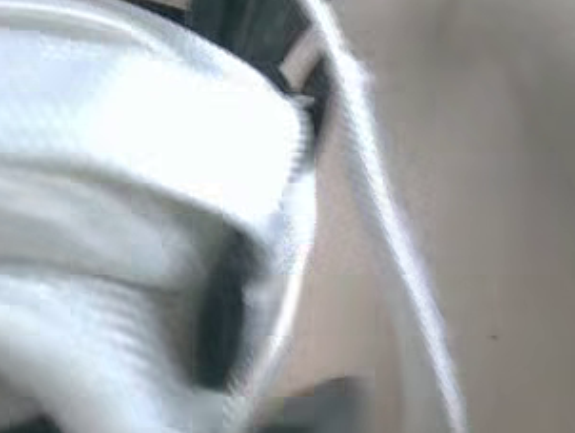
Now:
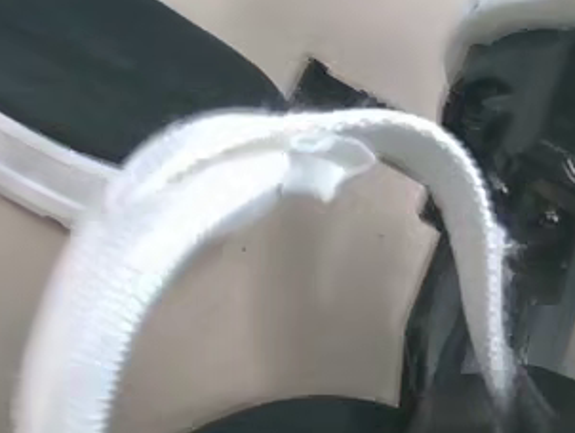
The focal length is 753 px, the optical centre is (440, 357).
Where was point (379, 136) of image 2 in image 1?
moved
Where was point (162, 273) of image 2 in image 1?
moved
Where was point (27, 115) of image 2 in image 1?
out of view
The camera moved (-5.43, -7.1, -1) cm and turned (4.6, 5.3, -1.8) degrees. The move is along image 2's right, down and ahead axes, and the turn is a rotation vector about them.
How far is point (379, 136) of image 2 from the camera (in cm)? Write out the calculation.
Same point in image 1: it moved, so can't triangulate
Depth by eye ≈ 8.0 cm
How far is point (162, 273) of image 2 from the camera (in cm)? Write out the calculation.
Same point in image 1: it moved, so can't triangulate
Depth by eye ≈ 6.4 cm
